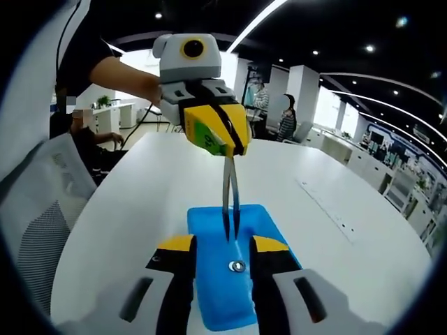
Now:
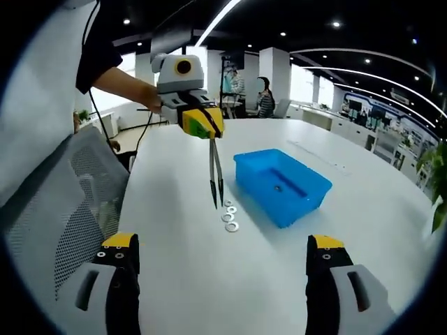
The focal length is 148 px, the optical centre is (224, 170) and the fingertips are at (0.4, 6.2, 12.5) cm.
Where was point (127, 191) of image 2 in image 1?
[86, 208]
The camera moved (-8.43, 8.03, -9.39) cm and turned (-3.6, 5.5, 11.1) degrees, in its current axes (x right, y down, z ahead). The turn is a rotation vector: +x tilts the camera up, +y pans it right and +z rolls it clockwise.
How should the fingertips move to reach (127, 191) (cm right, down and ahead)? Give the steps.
Same point in image 1: (86, 208)
Lens distortion: too large to triangulate
Depth ≈ 26.2 cm
Right of the camera ≈ -20.6 cm
Down from the camera ≈ 4.4 cm
Offset = (right, down, depth) − fingertips = (-20.6, 4.4, 26.2) − (0.4, 6.2, 12.5) = (-21.0, -1.8, 13.7) cm
Would closing now pinch that exact spot? no
